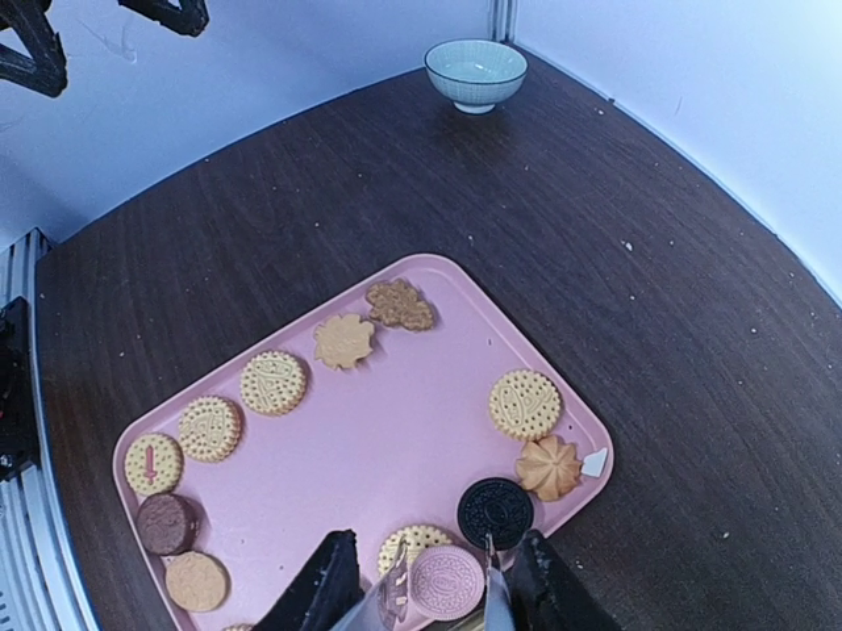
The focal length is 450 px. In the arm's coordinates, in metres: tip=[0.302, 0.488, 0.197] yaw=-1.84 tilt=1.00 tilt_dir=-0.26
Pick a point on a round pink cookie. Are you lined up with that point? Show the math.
Round pink cookie: pixel (445, 577)
Spot straight below the gripper: (440, 565)
Gap right in the image ≈ 0.003 m
Gap up in the image ≈ -0.007 m
Image right, in the arm's axes = (cos(yaw), sin(yaw)) = (cos(-1.84), sin(-1.84)) = (-0.266, -0.964)
Image up, in the arm's axes = (-sin(yaw), cos(yaw)) = (0.964, -0.266)
Move = gap right * image right + gap up * image up = 0.003 * (-0.266, -0.964) + (-0.007) * (0.964, -0.266) = (-0.008, -0.001) m
Target = tip + move = (0.302, 0.488) + (-0.008, -0.001) = (0.294, 0.487) m
Distance to move = sqrt((-0.008)^2 + (-0.001)^2) = 0.008 m
Lined up (within 0.02 m)? 0.008 < 0.02, so yes
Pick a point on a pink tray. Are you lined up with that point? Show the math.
Pink tray: pixel (387, 439)
Spot straight below the gripper: (440, 565)
Gap right in the image ≈ -0.033 m
Gap up in the image ≈ 0.081 m
Image right, in the arm's axes = (cos(yaw), sin(yaw)) = (cos(-1.84), sin(-1.84)) = (-0.266, -0.964)
Image up, in the arm's axes = (-sin(yaw), cos(yaw)) = (0.964, -0.266)
Move = gap right * image right + gap up * image up = -0.033 * (-0.266, -0.964) + 0.081 * (0.964, -0.266) = (0.087, 0.010) m
Target = tip + move = (0.302, 0.488) + (0.087, 0.010) = (0.389, 0.498) m
Distance to move = sqrt(0.087^2 + 0.010^2) = 0.088 m
Lined up (within 0.02 m)? 0.088 >= 0.02, so no
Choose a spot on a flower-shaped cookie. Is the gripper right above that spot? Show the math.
Flower-shaped cookie: pixel (396, 303)
Spot straight below the gripper: (440, 565)
Gap right in the image ≈ -0.028 m
Gap up in the image ≈ 0.179 m
Image right, in the arm's axes = (cos(yaw), sin(yaw)) = (cos(-1.84), sin(-1.84)) = (-0.266, -0.964)
Image up, in the arm's axes = (-sin(yaw), cos(yaw)) = (0.964, -0.266)
Move = gap right * image right + gap up * image up = -0.028 * (-0.266, -0.964) + 0.179 * (0.964, -0.266) = (0.180, -0.021) m
Target = tip + move = (0.302, 0.488) + (0.180, -0.021) = (0.482, 0.467) m
Distance to move = sqrt(0.180^2 + (-0.021)^2) = 0.181 m
Lined up (within 0.02 m)? 0.181 >= 0.02, so no
